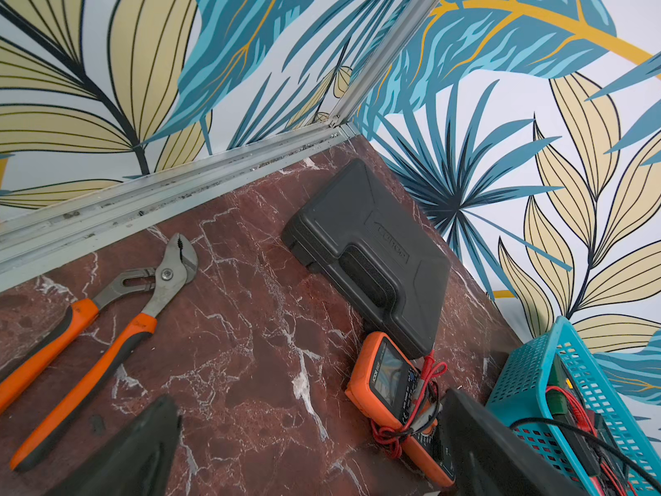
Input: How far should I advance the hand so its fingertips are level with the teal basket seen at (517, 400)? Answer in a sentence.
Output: The teal basket lies ahead of the gripper tips, along the gripper axis, by 7.7 inches.
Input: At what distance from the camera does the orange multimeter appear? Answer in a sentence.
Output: Looking through the camera, the orange multimeter is about 11.9 inches away.
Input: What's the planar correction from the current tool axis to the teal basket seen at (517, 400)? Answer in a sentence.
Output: The in-plane displacement from the gripper axis to the teal basket seen at (517, 400) amounts to 11.5 inches right and 10.6 inches down.
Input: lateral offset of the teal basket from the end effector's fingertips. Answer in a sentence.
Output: With respect to the gripper tips, the lateral displacement of the teal basket is 11.5 inches right.
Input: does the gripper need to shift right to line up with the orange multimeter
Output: Yes.
